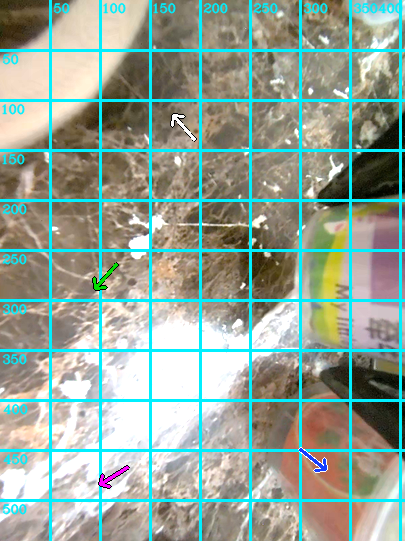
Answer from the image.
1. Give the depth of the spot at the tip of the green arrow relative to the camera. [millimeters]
Somewhere near 90 mm.
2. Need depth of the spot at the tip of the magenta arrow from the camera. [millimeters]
Estimated at 90 mm.
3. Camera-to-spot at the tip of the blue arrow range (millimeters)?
Roughly 89 mm from the viewpoint.
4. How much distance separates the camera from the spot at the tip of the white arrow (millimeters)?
102 mm or so.
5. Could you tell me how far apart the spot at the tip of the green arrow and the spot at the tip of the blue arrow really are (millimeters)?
Somewhere around 116 mm.
